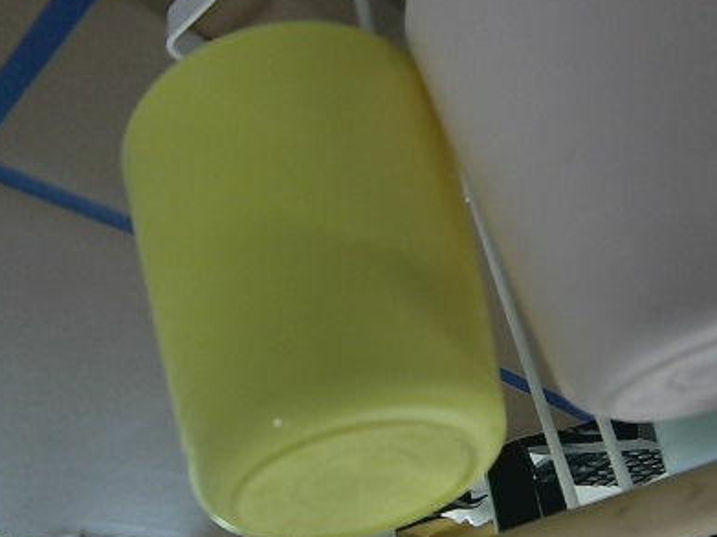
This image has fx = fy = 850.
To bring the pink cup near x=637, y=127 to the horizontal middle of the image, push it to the left.
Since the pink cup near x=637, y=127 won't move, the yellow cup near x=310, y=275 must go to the right in the image to meet it.
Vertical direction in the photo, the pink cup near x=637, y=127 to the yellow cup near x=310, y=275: down.
